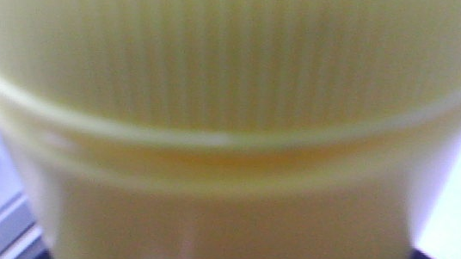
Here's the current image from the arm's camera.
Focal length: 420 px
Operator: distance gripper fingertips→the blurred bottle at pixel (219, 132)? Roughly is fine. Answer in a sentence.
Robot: Measured from the fingertips, the blurred bottle at pixel (219, 132) is 3 cm away.
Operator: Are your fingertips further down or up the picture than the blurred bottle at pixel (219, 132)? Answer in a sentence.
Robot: The fingertips are further down in the picture.
